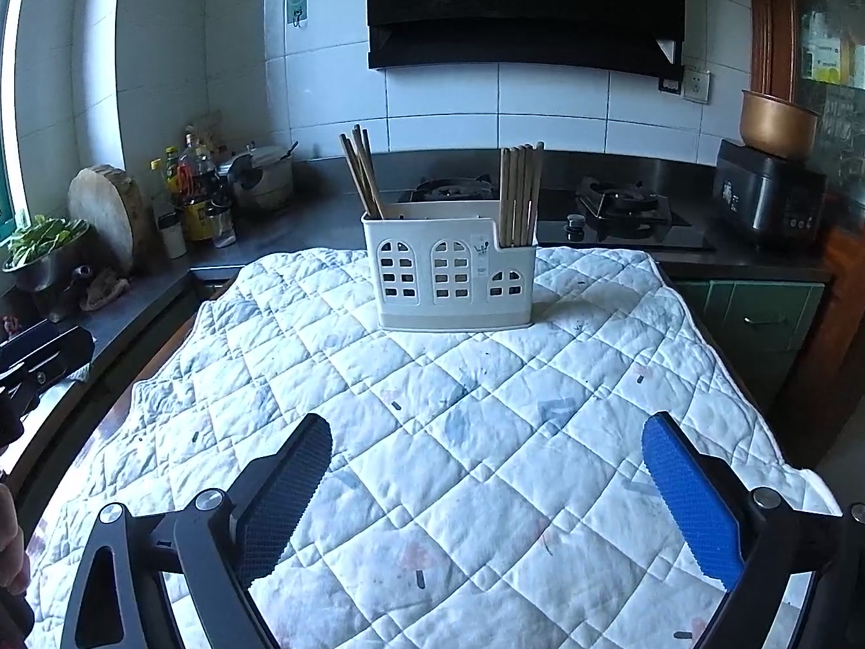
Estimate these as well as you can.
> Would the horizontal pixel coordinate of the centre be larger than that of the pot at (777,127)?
No
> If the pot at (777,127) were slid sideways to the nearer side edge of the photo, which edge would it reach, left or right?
Right
